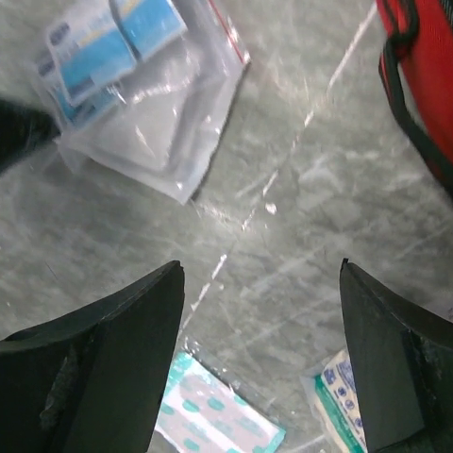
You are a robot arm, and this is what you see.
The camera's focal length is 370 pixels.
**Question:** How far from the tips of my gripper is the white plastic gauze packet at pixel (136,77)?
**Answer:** Roughly 5.1in.

